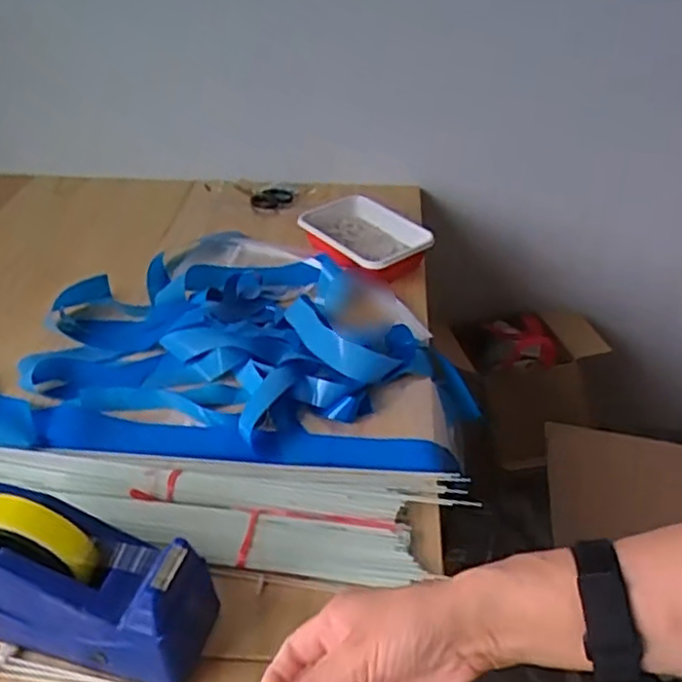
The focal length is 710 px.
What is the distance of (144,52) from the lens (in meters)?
1.103

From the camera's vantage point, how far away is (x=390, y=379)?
73.1cm

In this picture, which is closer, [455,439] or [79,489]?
[79,489]

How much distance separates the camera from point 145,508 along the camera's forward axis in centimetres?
60.0

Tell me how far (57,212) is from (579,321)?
0.893 meters

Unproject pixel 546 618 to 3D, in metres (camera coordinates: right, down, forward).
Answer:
(0.105, 0.141, 0.357)

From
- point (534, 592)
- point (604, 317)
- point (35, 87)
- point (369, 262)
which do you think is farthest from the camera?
point (35, 87)

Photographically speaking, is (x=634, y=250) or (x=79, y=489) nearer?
(x=79, y=489)

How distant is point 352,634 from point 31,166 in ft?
5.010

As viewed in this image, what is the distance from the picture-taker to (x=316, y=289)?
86.0 cm

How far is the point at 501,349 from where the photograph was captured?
1.149m

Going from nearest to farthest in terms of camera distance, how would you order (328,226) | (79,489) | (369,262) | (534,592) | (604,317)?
(534,592) → (79,489) → (369,262) → (328,226) → (604,317)

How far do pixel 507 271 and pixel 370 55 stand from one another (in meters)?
0.507

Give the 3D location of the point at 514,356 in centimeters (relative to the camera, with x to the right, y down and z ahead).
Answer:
(26.7, 2.4, 107.9)

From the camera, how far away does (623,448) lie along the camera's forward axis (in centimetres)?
101.1

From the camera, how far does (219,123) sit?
1.175 m

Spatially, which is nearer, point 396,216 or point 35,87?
point 396,216

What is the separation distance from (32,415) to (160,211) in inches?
21.86

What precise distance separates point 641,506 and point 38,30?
4.150 ft

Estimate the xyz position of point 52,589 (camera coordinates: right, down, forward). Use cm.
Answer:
(-18.7, 16.1, 46.7)

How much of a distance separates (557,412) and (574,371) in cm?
7.8

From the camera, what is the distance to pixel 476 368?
3.559 feet

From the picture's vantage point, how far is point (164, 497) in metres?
0.608
